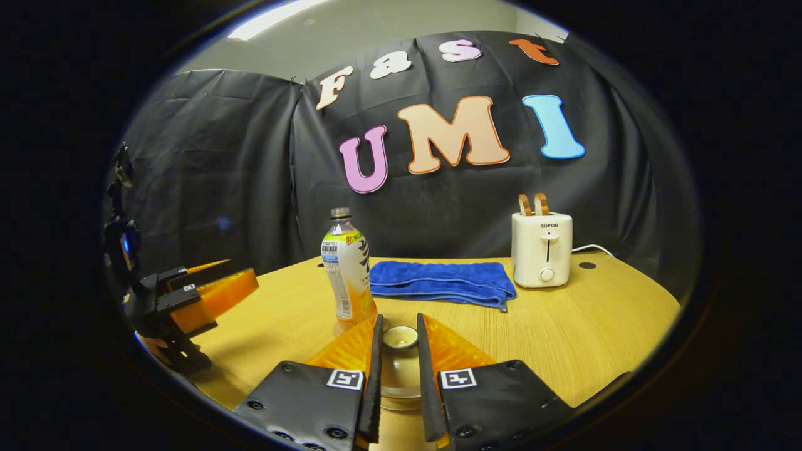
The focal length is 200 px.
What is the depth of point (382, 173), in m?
0.81
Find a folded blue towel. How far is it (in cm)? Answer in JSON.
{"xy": [439, 281], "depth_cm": 39.3}
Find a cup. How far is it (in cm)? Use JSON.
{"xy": [400, 381], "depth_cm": 8.6}
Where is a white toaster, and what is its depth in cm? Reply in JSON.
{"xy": [542, 248], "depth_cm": 32.2}
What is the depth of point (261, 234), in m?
0.91
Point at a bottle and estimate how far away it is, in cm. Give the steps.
Location: (346, 272)
Endpoints: (326, 273), (369, 264)
Apparent size = √((369 − 326)² + (273 − 264)²) = 44 px
True size ≈ 5.7 cm
Depth = focal length × true size / apparent size = 200 × 5.7 / 44 = 25.9 cm
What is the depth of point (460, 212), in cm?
69.9
